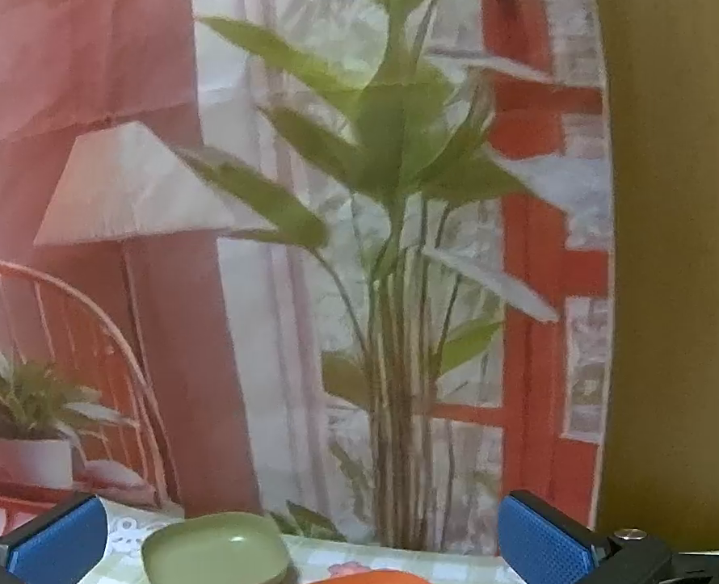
shallower of the spot at 37,485 and the spot at 594,381: spot at 594,381
the spot at 130,413 observed depth (inches): 27.6
the spot at 561,374 camera distance (inches): 23.4
